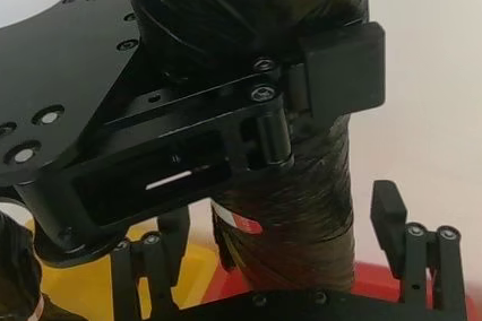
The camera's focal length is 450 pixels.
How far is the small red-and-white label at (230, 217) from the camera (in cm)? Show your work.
True size: about 1.6 cm
Endpoints: (214, 210), (261, 231)
Size in the image = sqrt((261 - 214)^2 + (231 - 210)^2) = 51 px
Depth = focal length * true size / size in the image = 450 * 1.6 / 51 = 14.1 cm
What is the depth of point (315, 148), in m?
0.11
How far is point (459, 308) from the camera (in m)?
0.11
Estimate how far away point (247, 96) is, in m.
0.08
